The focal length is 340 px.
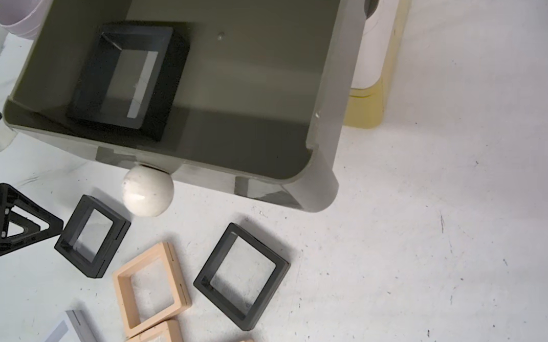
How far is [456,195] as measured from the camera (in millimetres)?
302

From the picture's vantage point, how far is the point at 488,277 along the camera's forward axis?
0.903ft

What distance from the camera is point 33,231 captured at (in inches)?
13.31

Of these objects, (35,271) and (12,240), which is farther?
(35,271)

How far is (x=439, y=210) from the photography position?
302 mm

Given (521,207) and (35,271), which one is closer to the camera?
(521,207)

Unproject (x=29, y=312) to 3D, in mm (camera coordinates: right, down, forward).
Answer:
(-292, 158, 402)

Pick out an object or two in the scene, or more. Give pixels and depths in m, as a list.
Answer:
- drawer (242, 38): 0.230 m

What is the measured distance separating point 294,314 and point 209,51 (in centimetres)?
22.1

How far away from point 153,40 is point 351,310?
254 millimetres

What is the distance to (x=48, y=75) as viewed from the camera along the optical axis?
227mm

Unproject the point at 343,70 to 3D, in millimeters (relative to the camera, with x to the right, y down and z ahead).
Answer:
(33, -45, 168)

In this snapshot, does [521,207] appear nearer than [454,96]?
Yes

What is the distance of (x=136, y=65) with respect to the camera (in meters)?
0.245

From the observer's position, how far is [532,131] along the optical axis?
30.0 cm

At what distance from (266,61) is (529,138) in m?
0.241

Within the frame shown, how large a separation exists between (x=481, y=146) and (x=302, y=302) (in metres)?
0.207

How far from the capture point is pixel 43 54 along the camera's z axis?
0.223 meters
